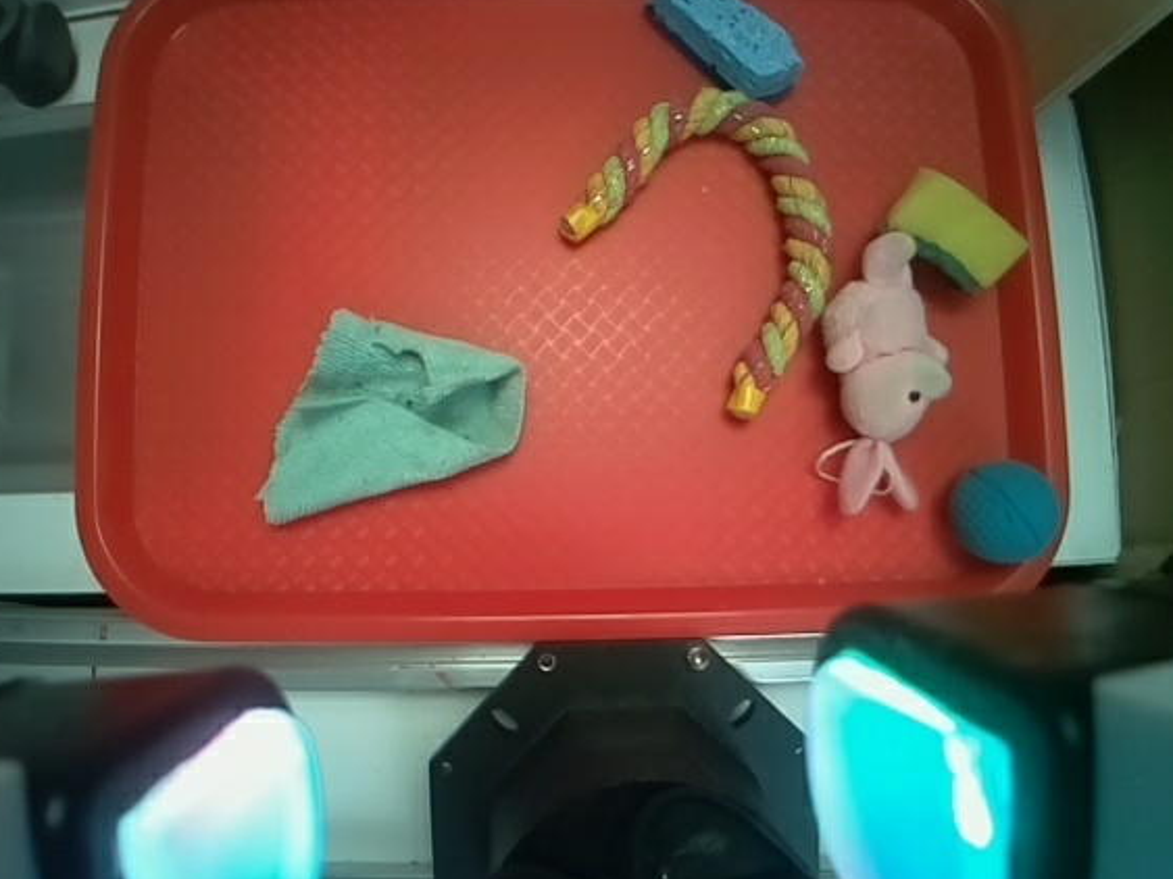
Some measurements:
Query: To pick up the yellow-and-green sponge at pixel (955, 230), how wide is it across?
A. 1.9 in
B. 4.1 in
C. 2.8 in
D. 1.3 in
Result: D
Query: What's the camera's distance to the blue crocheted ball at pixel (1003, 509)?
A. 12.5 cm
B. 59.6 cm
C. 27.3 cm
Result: C
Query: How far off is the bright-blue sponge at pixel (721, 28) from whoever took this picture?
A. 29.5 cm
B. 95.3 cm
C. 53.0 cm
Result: A
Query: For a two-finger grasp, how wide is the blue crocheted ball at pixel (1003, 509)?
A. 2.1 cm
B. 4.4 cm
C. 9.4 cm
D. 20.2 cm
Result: B
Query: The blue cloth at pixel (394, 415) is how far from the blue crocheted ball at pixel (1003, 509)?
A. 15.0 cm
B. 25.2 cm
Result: B
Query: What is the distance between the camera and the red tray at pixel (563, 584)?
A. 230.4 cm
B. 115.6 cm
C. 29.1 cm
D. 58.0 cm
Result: C
